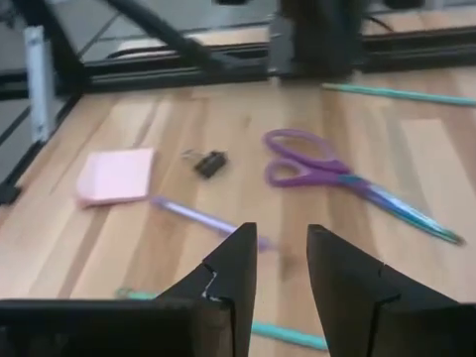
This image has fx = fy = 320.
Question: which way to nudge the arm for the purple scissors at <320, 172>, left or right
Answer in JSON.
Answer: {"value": "right"}

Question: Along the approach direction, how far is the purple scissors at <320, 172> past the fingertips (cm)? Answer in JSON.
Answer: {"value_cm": 21.0}

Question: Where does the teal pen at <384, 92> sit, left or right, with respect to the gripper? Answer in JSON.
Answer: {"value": "right"}

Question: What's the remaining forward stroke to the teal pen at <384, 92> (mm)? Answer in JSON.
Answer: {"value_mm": 317}

